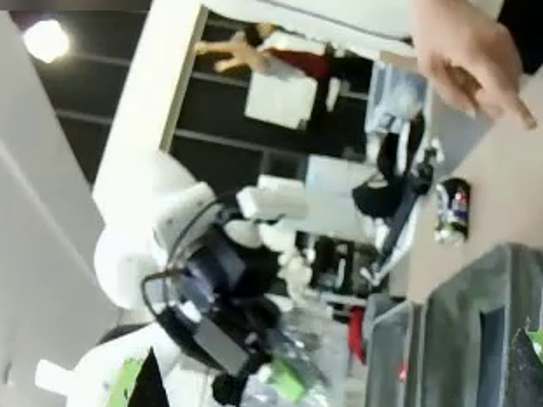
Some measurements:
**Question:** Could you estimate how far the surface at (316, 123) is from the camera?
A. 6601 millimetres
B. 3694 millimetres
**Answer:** A

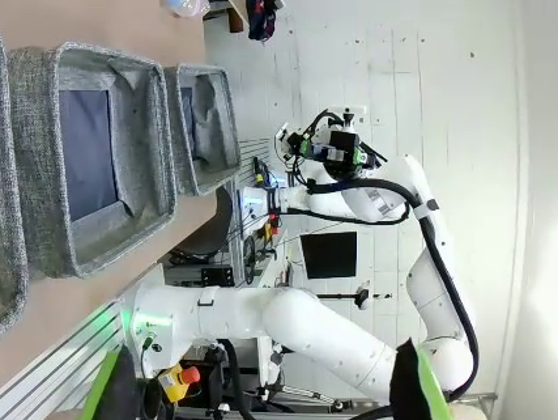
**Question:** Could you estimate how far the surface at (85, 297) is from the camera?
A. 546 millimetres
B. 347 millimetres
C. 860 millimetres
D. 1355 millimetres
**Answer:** A

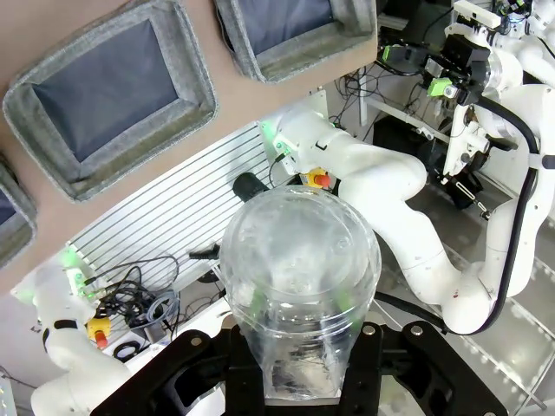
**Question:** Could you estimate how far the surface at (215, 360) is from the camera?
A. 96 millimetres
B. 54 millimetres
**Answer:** A

